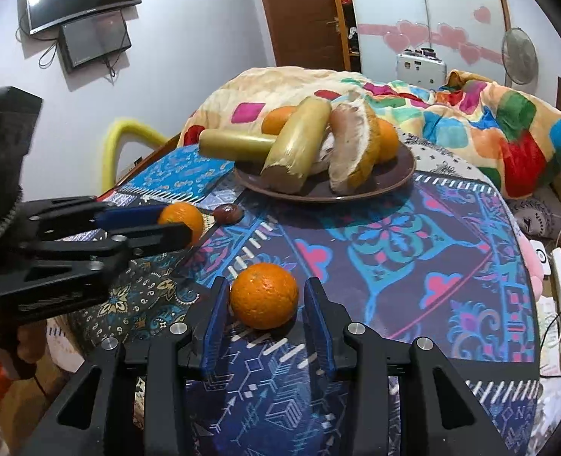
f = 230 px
Input: the point at column 427, row 300 further than 20 cm from cam
Reply YES or NO.
Output: NO
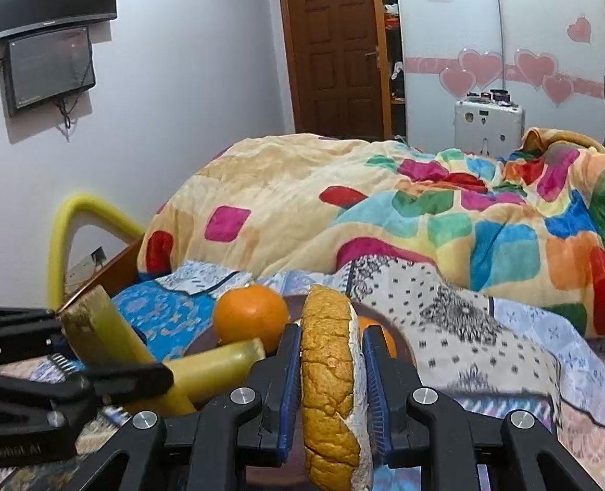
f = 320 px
Input: the point at column 408, row 104 further than 300 cm from cam
Reply YES or NO.
Output: NO
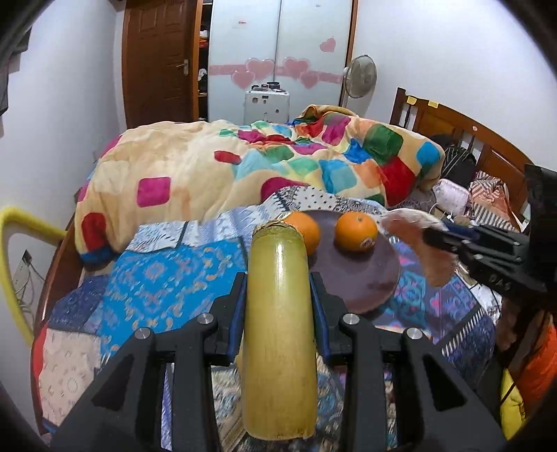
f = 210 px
Input: the point at column 135, row 131 further than 100 cm from cam
Reply YES or NO.
Output: NO
